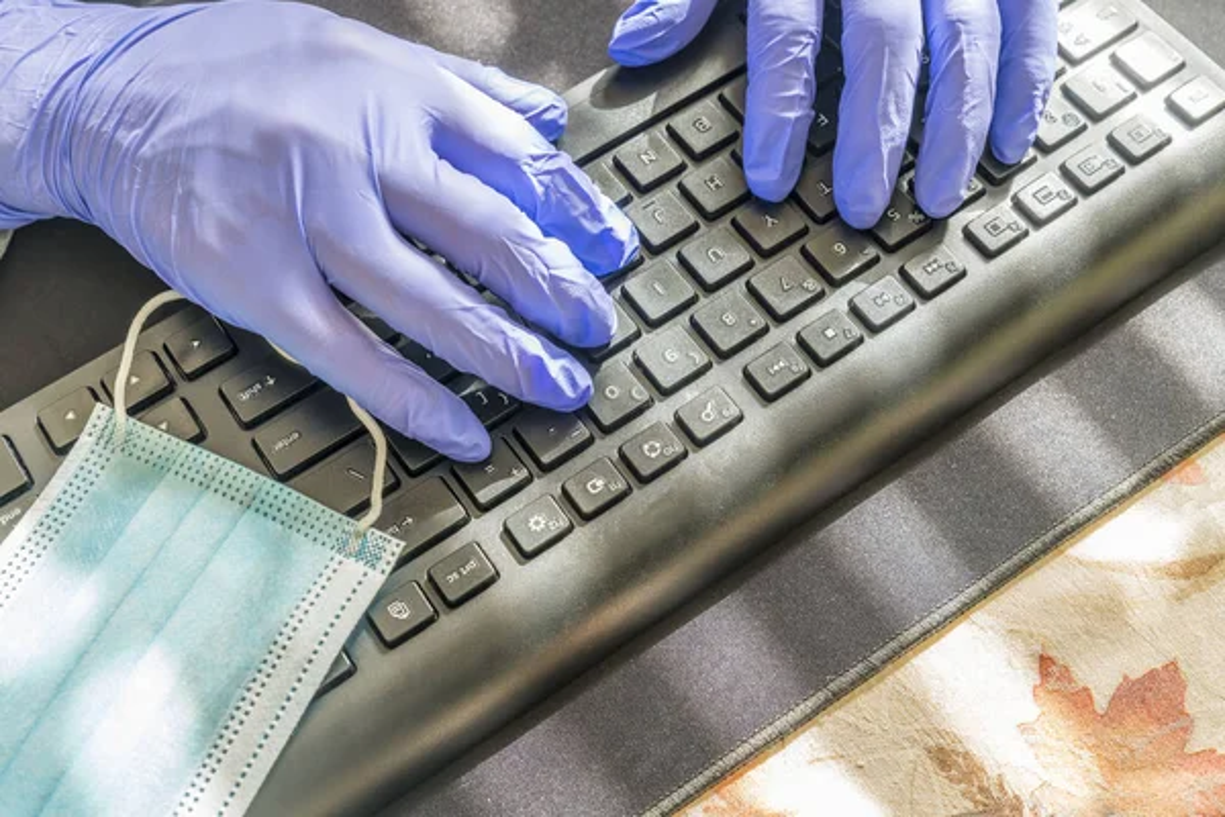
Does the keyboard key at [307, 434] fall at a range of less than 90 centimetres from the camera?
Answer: yes
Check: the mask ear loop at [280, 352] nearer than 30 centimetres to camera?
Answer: no
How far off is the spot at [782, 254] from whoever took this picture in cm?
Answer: It's roughly 55.6 centimetres from the lens.
